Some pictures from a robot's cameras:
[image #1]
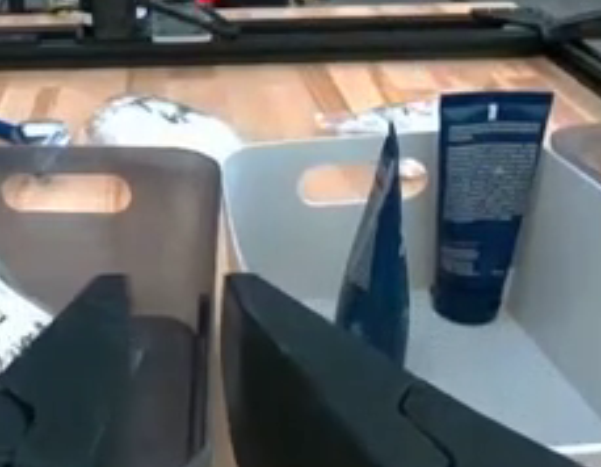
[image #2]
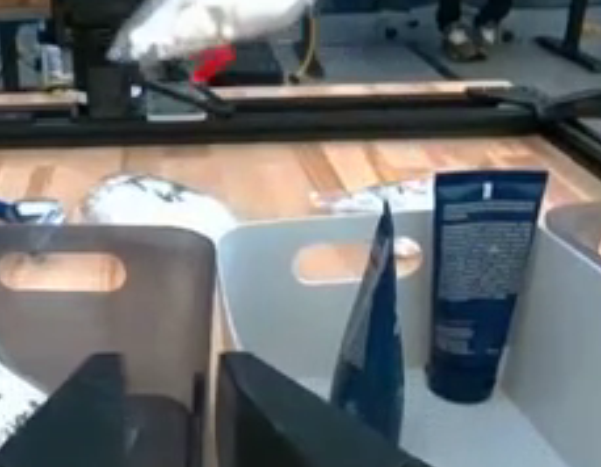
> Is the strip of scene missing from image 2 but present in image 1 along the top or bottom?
Bottom
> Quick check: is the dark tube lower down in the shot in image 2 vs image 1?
Yes
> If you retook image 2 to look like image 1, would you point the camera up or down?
Down
